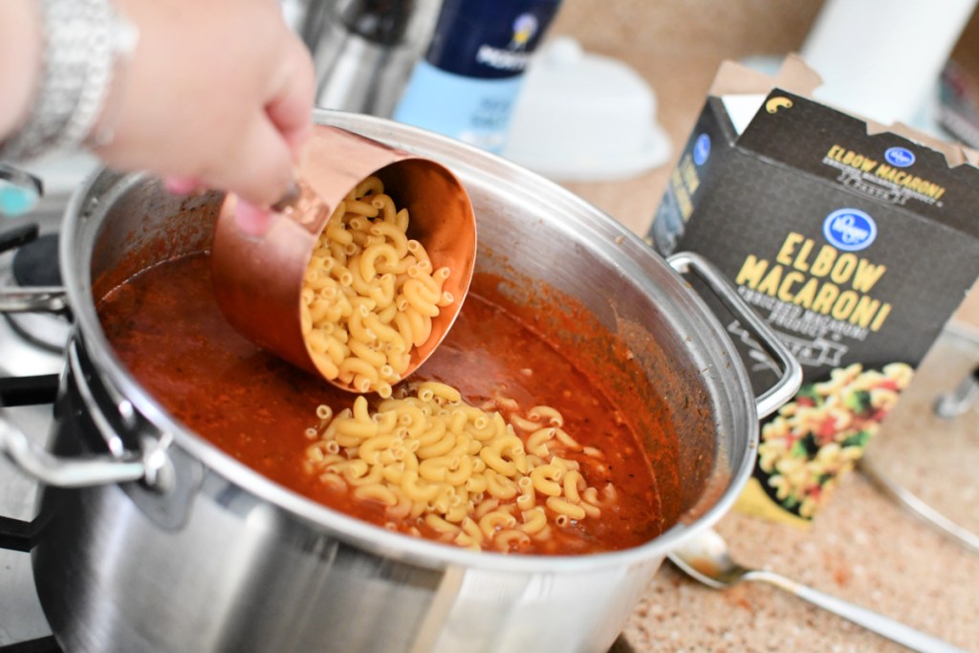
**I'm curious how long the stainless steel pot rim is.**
23 cm

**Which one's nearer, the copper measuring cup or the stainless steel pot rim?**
the stainless steel pot rim

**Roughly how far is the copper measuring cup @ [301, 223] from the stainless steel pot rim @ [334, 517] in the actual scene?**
15 cm

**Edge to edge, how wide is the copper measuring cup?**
10 cm

